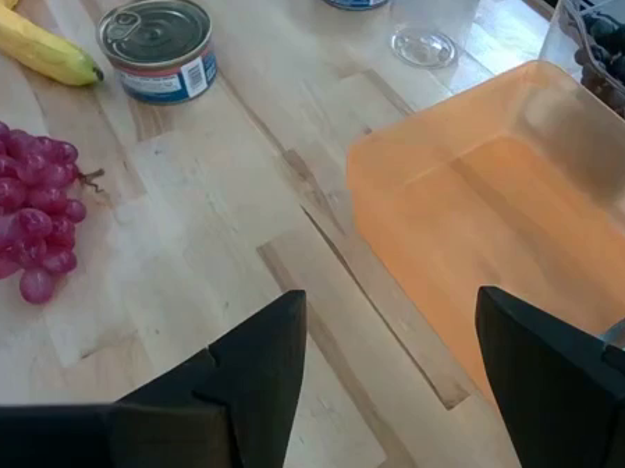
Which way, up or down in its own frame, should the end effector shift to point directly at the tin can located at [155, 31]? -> up
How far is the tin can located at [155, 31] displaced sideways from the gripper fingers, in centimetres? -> left 17.0
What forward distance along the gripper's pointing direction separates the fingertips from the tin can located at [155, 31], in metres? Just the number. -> 0.290
